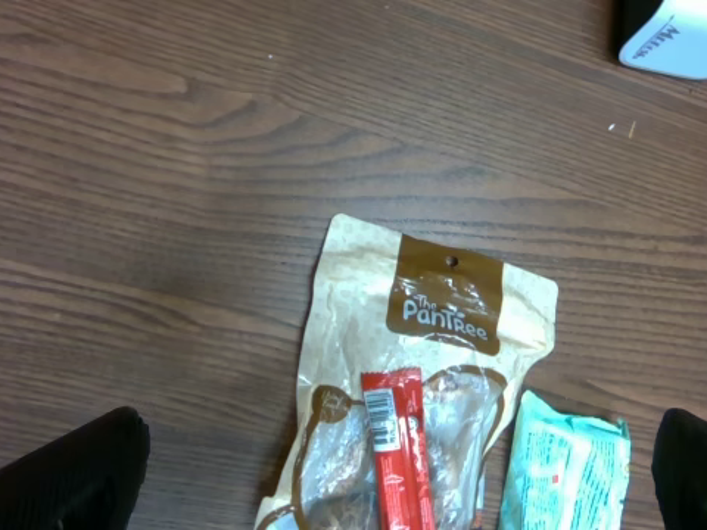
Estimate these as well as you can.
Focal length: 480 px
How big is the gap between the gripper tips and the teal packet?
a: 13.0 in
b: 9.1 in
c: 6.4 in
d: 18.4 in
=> b
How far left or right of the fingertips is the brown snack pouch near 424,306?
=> right: 0.7 in
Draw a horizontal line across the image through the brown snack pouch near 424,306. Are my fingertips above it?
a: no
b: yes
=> a
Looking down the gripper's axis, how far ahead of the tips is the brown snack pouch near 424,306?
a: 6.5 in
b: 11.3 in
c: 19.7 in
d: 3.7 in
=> a
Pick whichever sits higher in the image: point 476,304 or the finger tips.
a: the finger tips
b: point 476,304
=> b
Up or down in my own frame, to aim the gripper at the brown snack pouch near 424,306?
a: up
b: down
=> b
